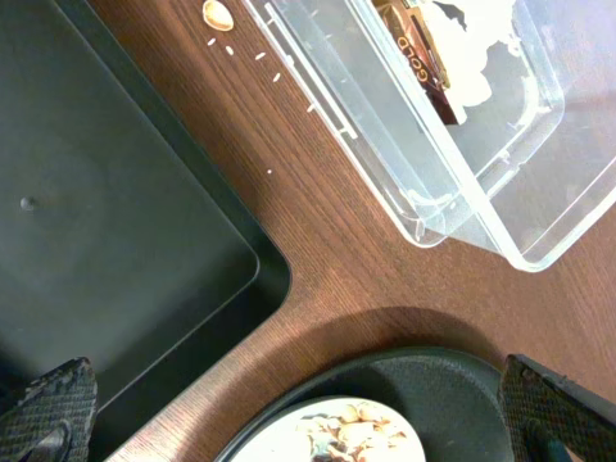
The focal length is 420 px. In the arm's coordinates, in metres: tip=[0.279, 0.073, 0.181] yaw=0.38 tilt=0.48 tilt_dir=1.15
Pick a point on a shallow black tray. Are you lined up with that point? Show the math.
Shallow black tray: at (82, 248)
Going straight down, the gripper lands at: (197, 246)
Gap right in the image: about -0.067 m
Gap up in the image: about 0.002 m
Image right, in the arm's axes = (cos(yaw), sin(yaw)) = (cos(0.38), sin(0.38)) = (0.929, 0.371)
Image up, in the arm's axes = (-sin(yaw), cos(yaw)) = (-0.371, 0.929)
Move = gap right * image right + gap up * image up = -0.067 * (0.929, 0.371) + 0.002 * (-0.371, 0.929) = (-0.063, -0.023) m
Goal = tip + move = (0.279, 0.073) + (-0.063, -0.023) = (0.216, 0.050) m
Distance to move = sqrt((-0.063)^2 + (-0.023)^2) = 0.067 m
Lined up (within 0.02 m)? 0.067 >= 0.02, so no
